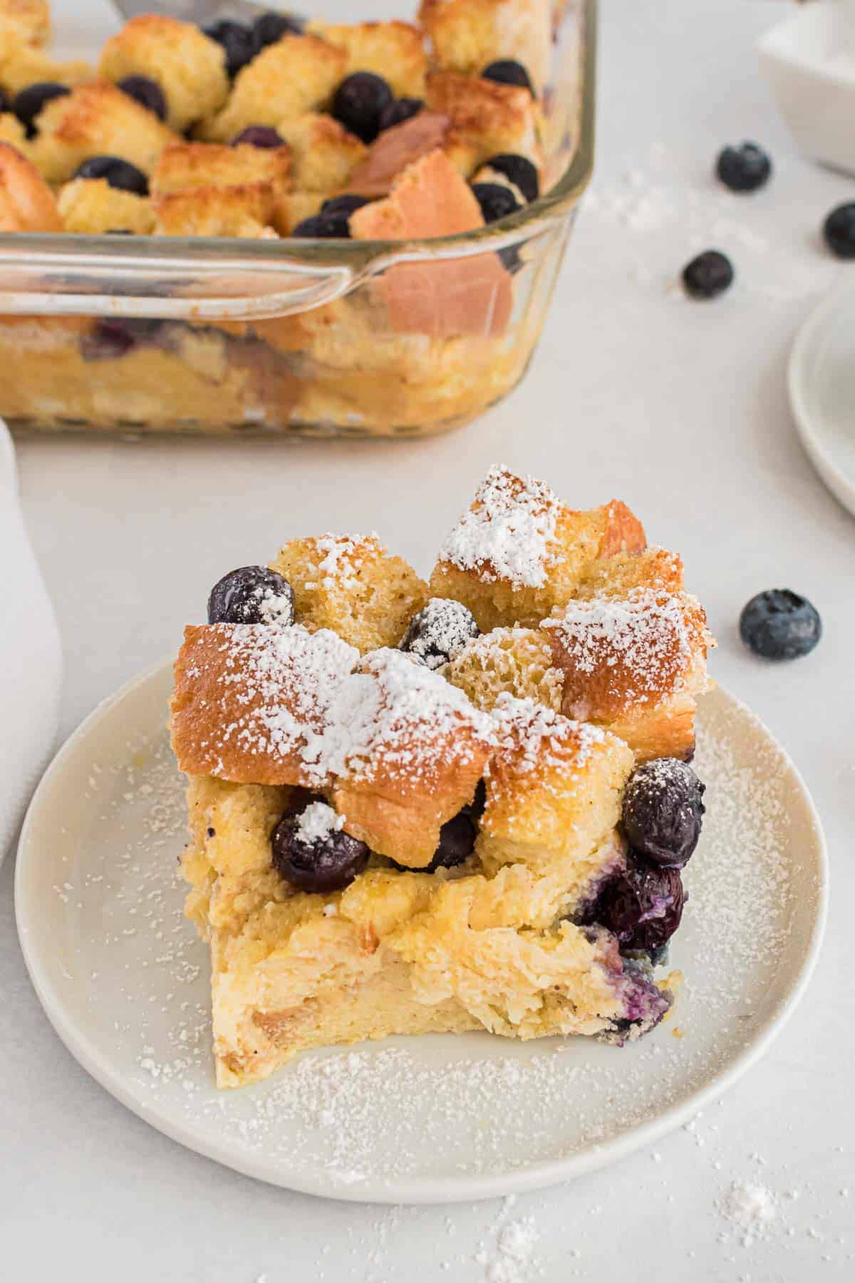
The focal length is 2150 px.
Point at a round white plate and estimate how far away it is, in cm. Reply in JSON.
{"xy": [400, 1082], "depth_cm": 41.2}
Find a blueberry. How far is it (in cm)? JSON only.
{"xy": [663, 811], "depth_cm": 41.0}
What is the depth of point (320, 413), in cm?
57.5
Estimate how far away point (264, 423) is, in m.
0.582
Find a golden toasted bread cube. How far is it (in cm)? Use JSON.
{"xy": [550, 807], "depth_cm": 40.1}
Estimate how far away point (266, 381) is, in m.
0.564
